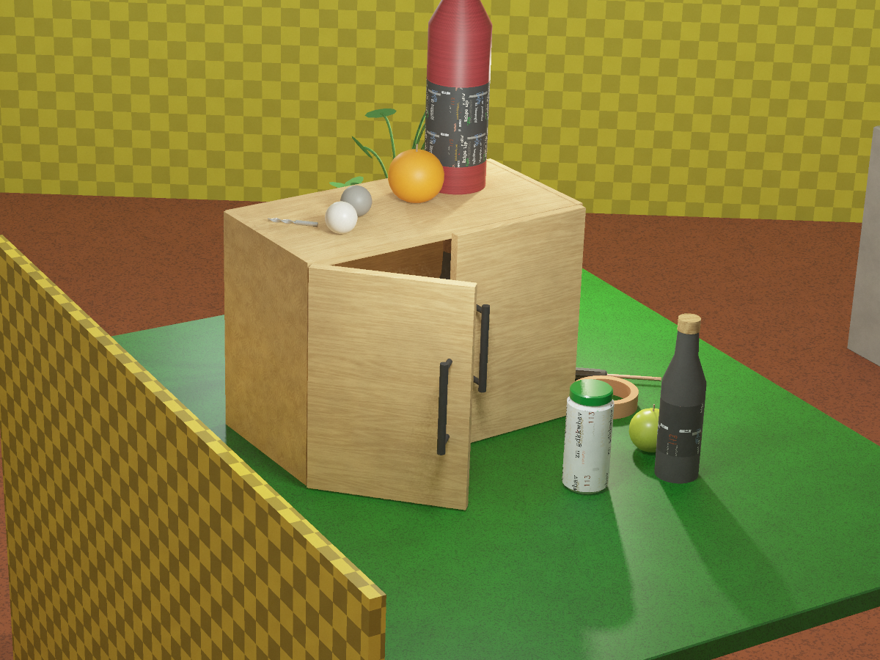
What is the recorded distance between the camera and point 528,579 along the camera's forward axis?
260.2cm

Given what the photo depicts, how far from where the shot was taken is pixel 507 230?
9.314 ft

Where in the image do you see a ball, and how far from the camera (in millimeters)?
(341, 217), 2756 millimeters

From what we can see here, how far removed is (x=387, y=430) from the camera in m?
2.737

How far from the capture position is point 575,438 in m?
2.781

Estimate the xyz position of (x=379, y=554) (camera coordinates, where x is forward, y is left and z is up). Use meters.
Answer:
(2.648, 0.076, -0.282)

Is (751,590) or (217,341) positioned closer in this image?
(751,590)

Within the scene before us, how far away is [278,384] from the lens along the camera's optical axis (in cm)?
281.7

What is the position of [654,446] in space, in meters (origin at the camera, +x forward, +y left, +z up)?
(2.907, -0.296, -0.161)

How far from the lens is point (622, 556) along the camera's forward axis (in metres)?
2.661

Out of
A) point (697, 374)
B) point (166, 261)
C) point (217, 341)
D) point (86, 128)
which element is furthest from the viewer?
point (86, 128)

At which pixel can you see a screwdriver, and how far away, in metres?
(600, 372), 3.136 metres

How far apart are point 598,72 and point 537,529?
3189mm

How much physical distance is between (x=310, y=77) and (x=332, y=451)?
3.122 metres

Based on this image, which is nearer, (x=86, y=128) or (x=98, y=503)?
(x=98, y=503)

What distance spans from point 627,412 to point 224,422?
57.8cm

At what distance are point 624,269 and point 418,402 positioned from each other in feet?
9.422

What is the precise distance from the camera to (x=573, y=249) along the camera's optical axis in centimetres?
292.1

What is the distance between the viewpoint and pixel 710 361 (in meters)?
3.222
